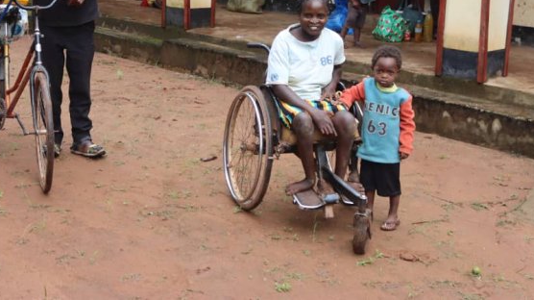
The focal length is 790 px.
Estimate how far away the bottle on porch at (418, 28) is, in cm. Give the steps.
Edges: (422, 13), (420, 42)
True size: about 30.8 cm
Size in pixels = sqrt((422 - 420)^2 + (42 - 13)^2) = 29 px
Distance from the camera = focal length * true size / size in pixels = 790 * 30.8 / 29 = 839.0 cm
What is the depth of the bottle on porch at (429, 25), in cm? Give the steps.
Edges: (428, 12), (428, 42)
True size: about 31.9 cm
Size in pixels = 42 - 12 = 30 px
Distance from the camera = focal length * true size / size in pixels = 790 * 31.9 / 30 = 840.0 cm
